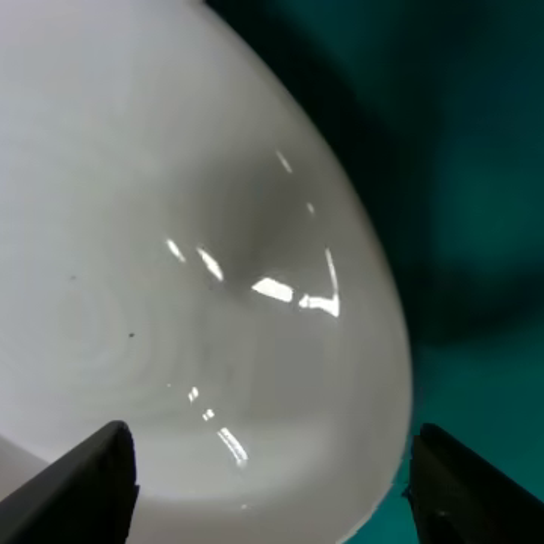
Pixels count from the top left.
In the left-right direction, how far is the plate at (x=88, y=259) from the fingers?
Left 4.3 cm
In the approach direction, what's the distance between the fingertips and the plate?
Approximately 3.5 cm
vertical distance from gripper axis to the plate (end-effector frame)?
Up 2.5 cm
